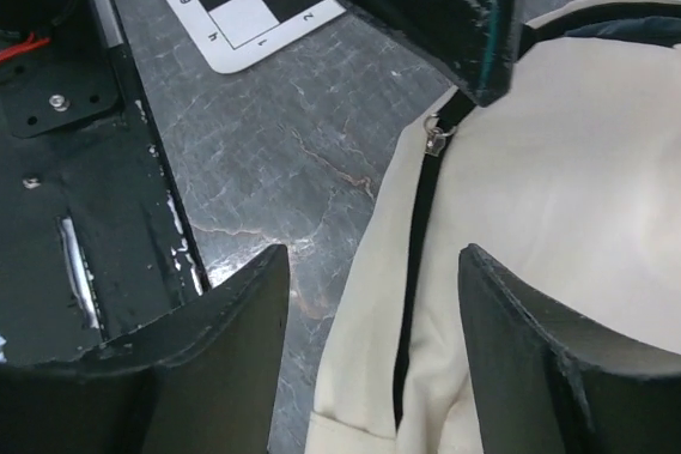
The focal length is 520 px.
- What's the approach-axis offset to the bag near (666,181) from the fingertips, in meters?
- 0.072 m
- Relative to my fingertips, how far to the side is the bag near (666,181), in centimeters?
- 13.2 cm right
